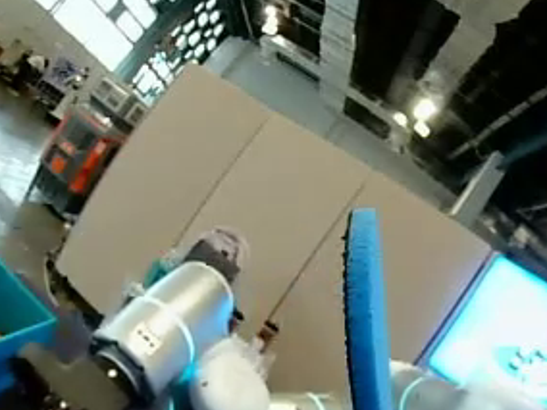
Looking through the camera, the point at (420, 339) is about 1.97 m away.
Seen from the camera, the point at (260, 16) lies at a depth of 7.76 m.
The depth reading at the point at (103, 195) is 2.64 m.
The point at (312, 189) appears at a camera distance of 2.34 m.
